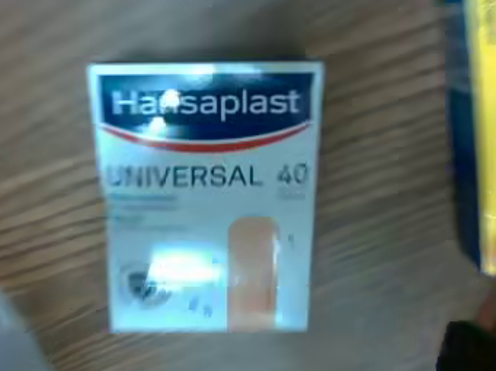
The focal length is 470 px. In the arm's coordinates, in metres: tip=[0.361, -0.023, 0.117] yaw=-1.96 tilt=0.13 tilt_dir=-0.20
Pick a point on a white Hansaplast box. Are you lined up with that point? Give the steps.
White Hansaplast box: pixel (207, 125)
Spot straight below the gripper: (214, 204)
Offset right in the image ≈ -0.002 m
Offset up in the image ≈ 0.029 m
Image right, in the arm's axes = (cos(yaw), sin(yaw)) = (cos(-1.96), sin(-1.96)) = (-0.379, -0.925)
Image up, in the arm's axes = (-sin(yaw), cos(yaw)) = (0.925, -0.379)
Move = offset right × image right + offset up × image up = -0.002 × (-0.379, -0.925) + 0.029 × (0.925, -0.379) = (0.028, -0.009) m
Goal = tip + move = (0.361, -0.023) + (0.028, -0.009) = (0.389, -0.032) m
Distance to move = √(0.028² + (-0.009)²) = 0.029 m
Lined up (within 0.02 m)? 0.029 ≥ 0.02, so no
